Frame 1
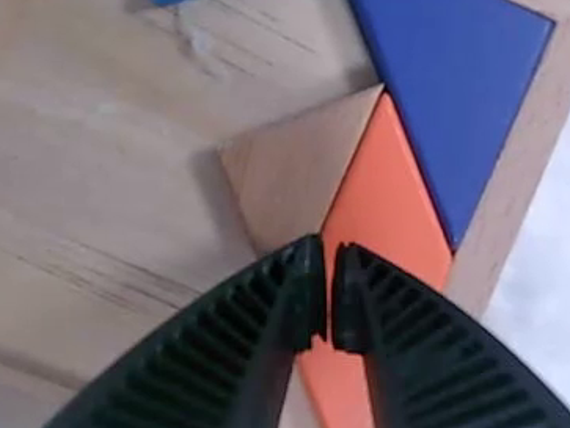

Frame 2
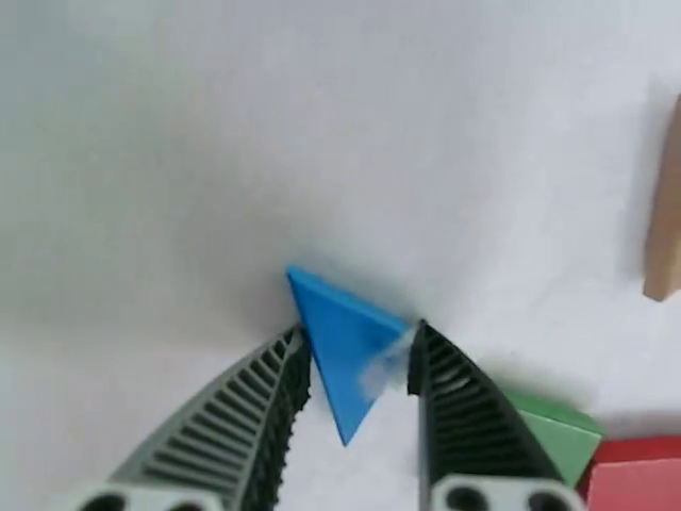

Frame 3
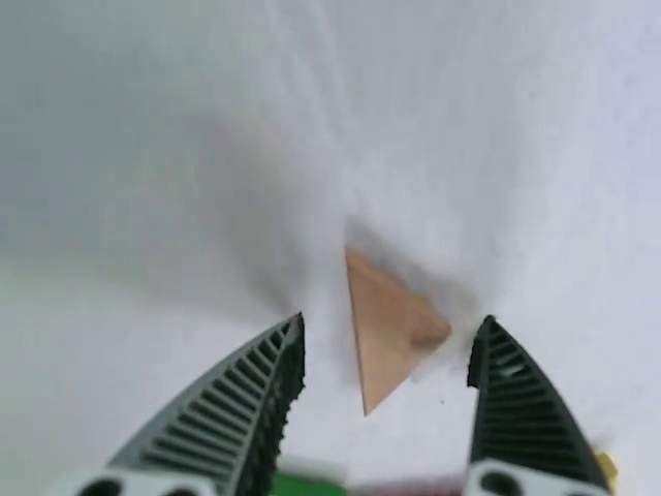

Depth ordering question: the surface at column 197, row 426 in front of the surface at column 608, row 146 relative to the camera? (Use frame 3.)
yes

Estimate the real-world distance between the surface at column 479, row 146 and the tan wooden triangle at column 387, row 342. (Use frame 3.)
around 5.8 centimeters

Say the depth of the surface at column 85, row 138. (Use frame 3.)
around 11.2 centimeters

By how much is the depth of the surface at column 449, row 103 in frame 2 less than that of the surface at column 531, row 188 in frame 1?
3.0 centimeters

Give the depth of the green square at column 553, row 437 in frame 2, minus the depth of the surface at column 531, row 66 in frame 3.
2.2 centimeters

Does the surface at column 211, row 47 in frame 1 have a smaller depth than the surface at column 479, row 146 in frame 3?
no

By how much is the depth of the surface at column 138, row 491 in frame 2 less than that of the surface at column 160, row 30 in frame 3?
2.7 centimeters

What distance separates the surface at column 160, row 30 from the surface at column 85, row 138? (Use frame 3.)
around 3.2 centimeters

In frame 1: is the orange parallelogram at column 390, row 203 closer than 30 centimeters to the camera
yes

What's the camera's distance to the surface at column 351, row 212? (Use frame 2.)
around 11.4 centimeters

